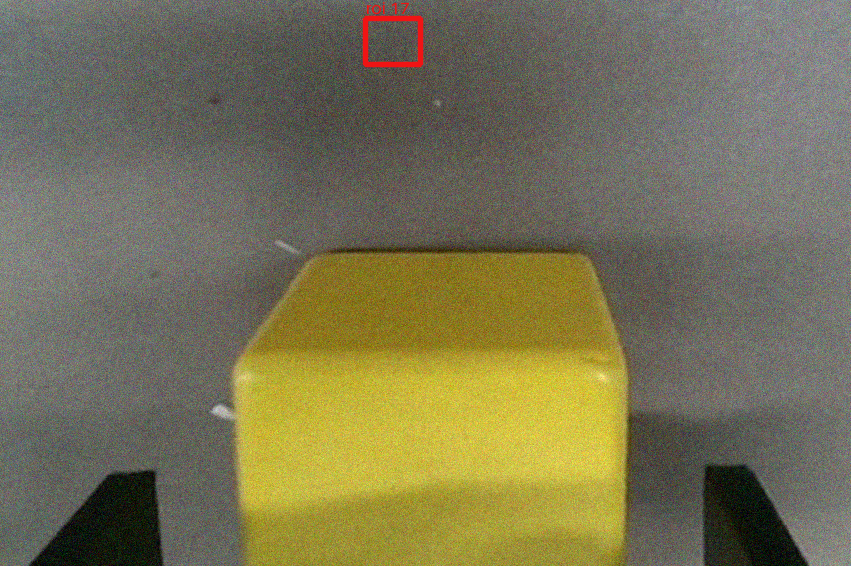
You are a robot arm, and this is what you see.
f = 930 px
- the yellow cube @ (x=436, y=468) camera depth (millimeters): 120
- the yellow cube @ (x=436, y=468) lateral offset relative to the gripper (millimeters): right: 3
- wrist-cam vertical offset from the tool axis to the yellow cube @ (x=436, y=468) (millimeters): up: 23
